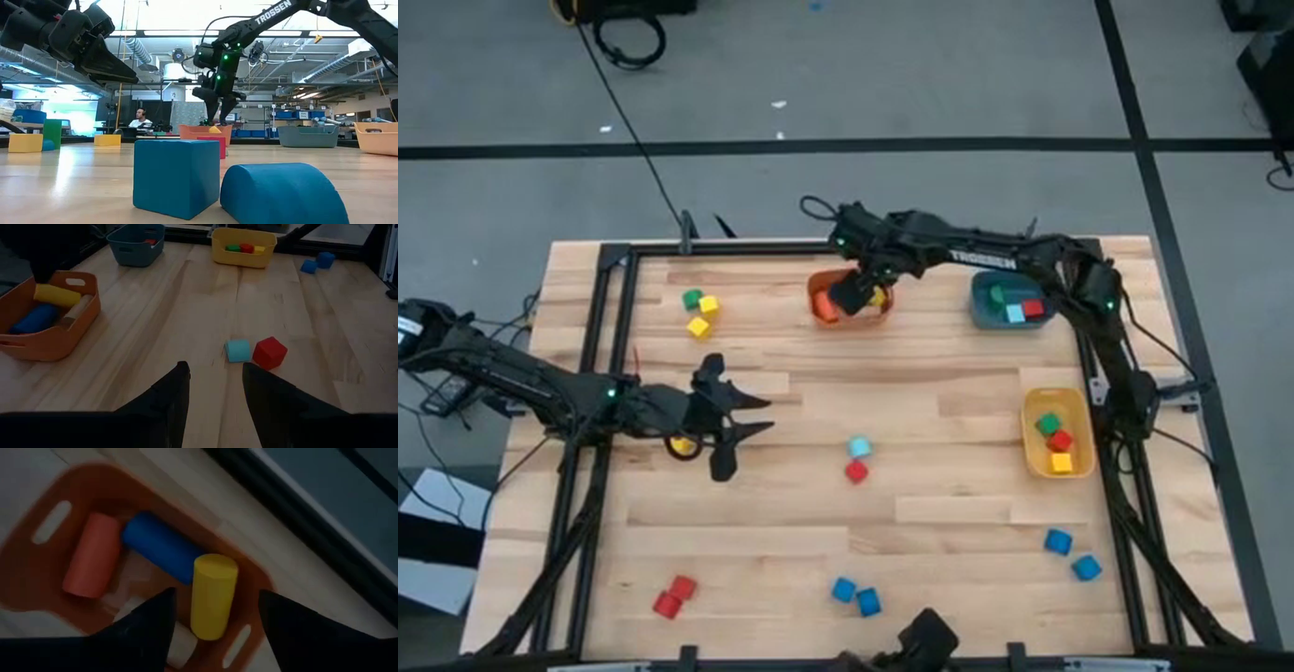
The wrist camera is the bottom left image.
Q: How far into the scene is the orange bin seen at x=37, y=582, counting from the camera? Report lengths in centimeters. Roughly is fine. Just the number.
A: 13
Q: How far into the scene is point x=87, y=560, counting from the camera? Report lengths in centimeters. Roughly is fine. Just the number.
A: 15
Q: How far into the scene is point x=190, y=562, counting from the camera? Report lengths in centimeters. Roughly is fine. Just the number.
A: 15
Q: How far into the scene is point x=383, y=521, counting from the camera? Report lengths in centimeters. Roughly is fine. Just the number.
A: 20
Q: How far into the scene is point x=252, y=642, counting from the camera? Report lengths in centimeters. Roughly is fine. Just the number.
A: 13
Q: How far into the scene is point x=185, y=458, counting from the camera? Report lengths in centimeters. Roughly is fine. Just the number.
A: 19
